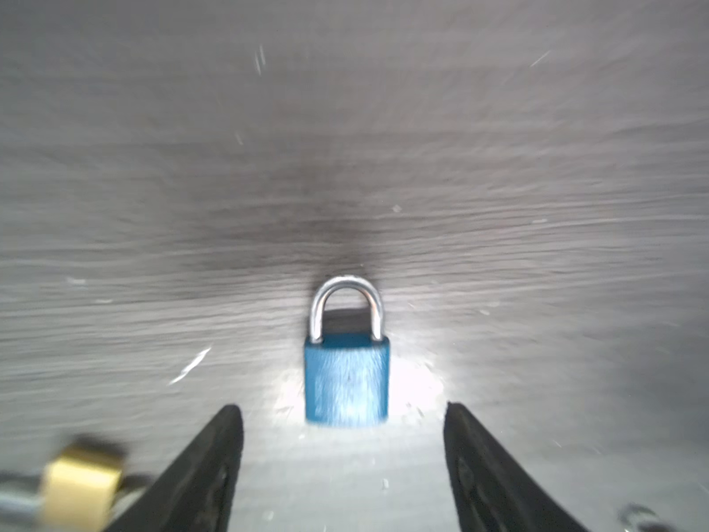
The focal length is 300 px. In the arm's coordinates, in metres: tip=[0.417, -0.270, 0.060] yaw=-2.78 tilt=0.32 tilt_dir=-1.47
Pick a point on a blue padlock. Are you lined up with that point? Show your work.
Blue padlock: pixel (345, 359)
Going straight down, the gripper lands at: (331, 370)
Offset right in the image ≈ 0.006 m
Offset up in the image ≈ 0.004 m
Image right, in the arm's axes = (cos(yaw), sin(yaw)) = (cos(-2.78), sin(-2.78)) = (-0.935, -0.354)
Image up, in the arm's axes = (-sin(yaw), cos(yaw)) = (0.354, -0.935)
Move = offset right · image right + offset up · image up = 0.006 · (-0.935, -0.354) + 0.004 · (0.354, -0.935) = (-0.004, -0.006) m
Goal = tip + move = (0.417, -0.270) + (-0.004, -0.006) = (0.413, -0.276) m
Distance to move = √((-0.004)² + (-0.006)²) = 0.007 m
Lined up (within 0.02 m)? 0.007 < 0.02, so yes
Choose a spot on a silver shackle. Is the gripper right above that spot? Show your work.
Silver shackle: pixel (345, 281)
Going straight down, the gripper lands at: (331, 370)
Offset right in the image ≈ 0.006 m
Offset up in the image ≈ 0.034 m
Image right, in the arm's axes = (cos(yaw), sin(yaw)) = (cos(-2.78), sin(-2.78)) = (-0.935, -0.354)
Image up, in the arm's axes = (-sin(yaw), cos(yaw)) = (0.354, -0.935)
Move = offset right · image right + offset up · image up = 0.006 · (-0.935, -0.354) + 0.034 · (0.354, -0.935) = (0.006, -0.034) m
Goal = tip + move = (0.417, -0.270) + (0.006, -0.034) = (0.423, -0.304) m
Distance to move = √(0.006² + (-0.034)²) = 0.035 m
Lined up (within 0.02 m)? 0.035 ≥ 0.02, so no
